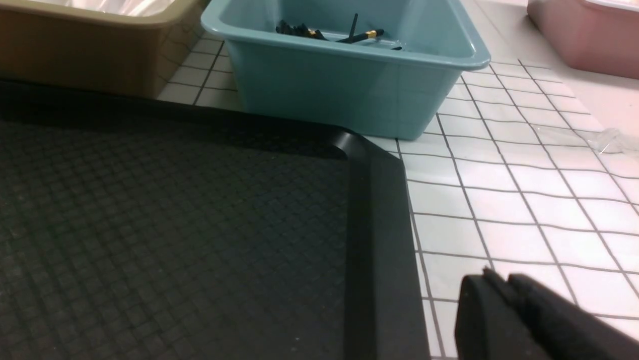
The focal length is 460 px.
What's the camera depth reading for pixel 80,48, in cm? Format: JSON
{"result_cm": 37}
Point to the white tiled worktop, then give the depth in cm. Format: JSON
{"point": [526, 200], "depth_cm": 39}
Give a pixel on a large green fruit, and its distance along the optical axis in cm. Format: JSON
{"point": null, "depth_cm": null}
